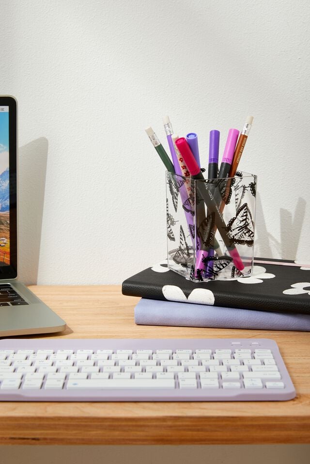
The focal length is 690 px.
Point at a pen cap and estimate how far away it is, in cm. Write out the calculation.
Position in the image: (187, 155)
Edge pixels: (178, 138), (196, 174)
Size in the image = sqrt((196 - 178)**2 + (174 - 138)**2) = 40 px
Real size ~ 4.0 cm
Distance = focal length * real size / size in the image = 690 * 4.0 / 40 = 69.0 cm
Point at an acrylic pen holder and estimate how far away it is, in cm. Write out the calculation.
Position in the image: (210, 226)
Edge pixels: (209, 280), (211, 180)
Size in the image = sqrt((211 - 209)**2 + (280 - 180)**2) = 100 px
Real size ~ 10.7 cm
Distance = focal length * real size / size in the image = 690 * 10.7 / 100 = 73.8 cm
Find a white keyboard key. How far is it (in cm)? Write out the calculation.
Position in the image: (121, 384)
Edge pixels: (67, 384), (174, 384)
Size in the image = 174 - 67 = 107 px
Real size ~ 8.6 cm
Distance = focal length * real size / size in the image = 690 * 8.6 / 107 = 55.5 cm
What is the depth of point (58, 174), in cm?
83.2
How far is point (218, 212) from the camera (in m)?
0.712
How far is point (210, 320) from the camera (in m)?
0.672
